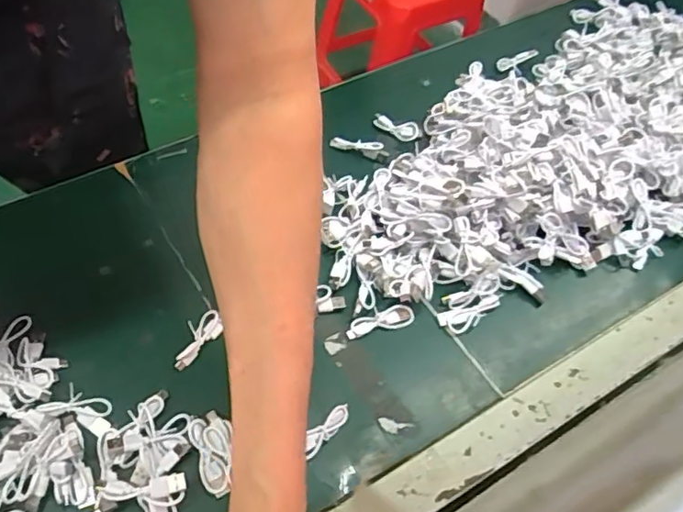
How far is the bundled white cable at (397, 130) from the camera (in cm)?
67.8
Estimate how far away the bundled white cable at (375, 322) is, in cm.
52.8
